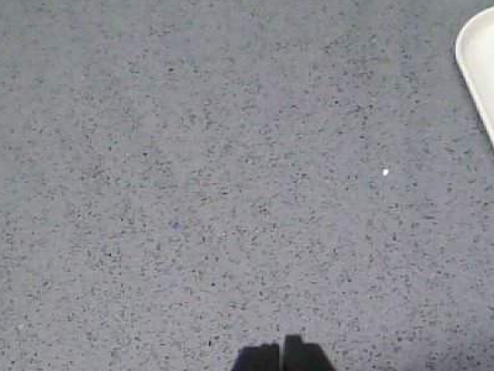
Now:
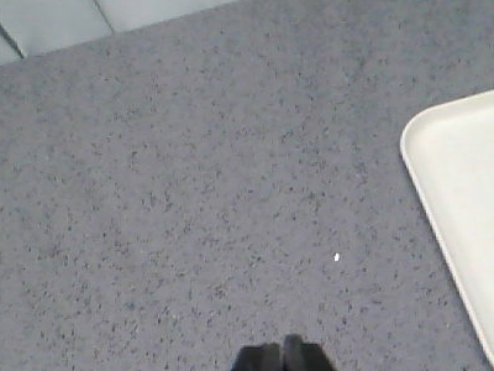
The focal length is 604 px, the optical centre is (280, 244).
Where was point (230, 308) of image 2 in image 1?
[275, 226]
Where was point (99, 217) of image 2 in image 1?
[139, 136]
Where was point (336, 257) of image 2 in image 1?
[385, 172]
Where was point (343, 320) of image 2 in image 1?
[393, 237]
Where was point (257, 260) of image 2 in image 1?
[302, 177]
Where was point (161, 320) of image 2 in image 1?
[205, 239]
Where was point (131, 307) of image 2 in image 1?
[175, 225]
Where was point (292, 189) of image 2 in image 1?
[337, 102]
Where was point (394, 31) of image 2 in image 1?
out of view
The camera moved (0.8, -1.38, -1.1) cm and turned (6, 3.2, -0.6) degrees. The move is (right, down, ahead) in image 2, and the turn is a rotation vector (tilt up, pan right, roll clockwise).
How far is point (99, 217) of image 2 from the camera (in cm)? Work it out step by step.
Match in image 1: (139, 136)
Lens distortion: small
With the camera's turn undone = (139, 136) rotated by (-6, -3.2, 0.6) degrees = (106, 198)
Parallax in y = 198 − 217 = -19 px
Pixels from centre = 198 − 244 = -46 px
Depth = (focal length × move down − pixels from centre × move ahead) ÷ parallax = (604 × (-1.38) − (-46) × (-1.1)) ÷ (-19) = (-833.52 − 50.6) ÷ (-19) = -884.12 ÷ (-19) = 46.5 cm
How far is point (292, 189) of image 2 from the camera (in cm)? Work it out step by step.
Match in image 1: (337, 102)
Lens distortion: small
With the camera's turn undone = (337, 102) rotated by (-6, -3.2, 0.6) degrees = (303, 168)
Parallax in y = 168 − 189 = -21 px
Pixels from centre = 168 − 244 = -76 px
Depth = (focal length × move down − pixels from centre × move ahead) ÷ parallax = (604 × (-1.38) − (-76) × (-1.1)) ÷ (-21) = (-833.52 − 83.6) ÷ (-21) = -917.12 ÷ (-21) = 43.7 cm
